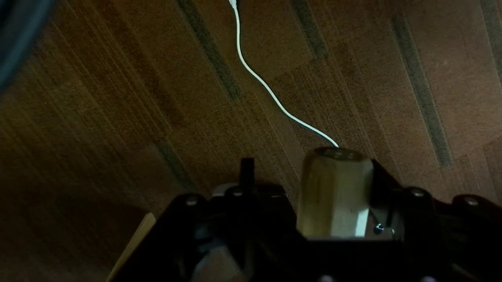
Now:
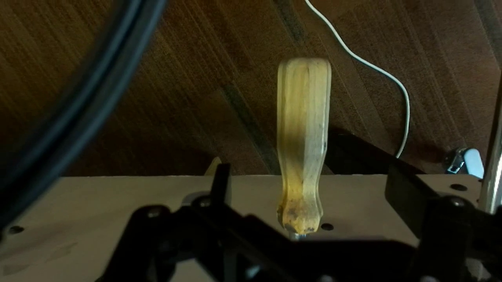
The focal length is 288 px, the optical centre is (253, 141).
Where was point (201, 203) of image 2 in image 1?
on the gripper
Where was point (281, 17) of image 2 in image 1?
[216, 76]
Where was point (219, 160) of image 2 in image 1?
[153, 216]
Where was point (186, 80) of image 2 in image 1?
[115, 135]
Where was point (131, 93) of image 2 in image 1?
[53, 148]
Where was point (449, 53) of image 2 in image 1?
[382, 116]
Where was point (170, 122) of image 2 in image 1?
[97, 177]
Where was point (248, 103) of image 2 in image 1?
[182, 159]
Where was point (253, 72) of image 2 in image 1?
[187, 129]
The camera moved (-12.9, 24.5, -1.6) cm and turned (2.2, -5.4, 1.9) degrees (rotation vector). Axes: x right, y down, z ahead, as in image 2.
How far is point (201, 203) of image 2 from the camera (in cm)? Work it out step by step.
In image 1: it moves with the camera, so can't triangulate
Estimated depth: about 11.3 cm
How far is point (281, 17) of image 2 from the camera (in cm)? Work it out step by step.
In image 1: (216, 76)
Lens distortion: small
Corrected for the turn = (216, 76) rotated by (-2.2, 5.4, -1.9) degrees = (242, 89)
Parallax in y = 89 - 17 = 72 px
Pixels from centre = 89 - 141 = -52 px
Depth = (focal length * move down - pixels from centre * move ahead) / parallax = (288 * 24.5 - (-52) * (-1.6)) / 72 = (7056 - 83.2) / 72 = 6972.8 / 72 = 96.8 cm
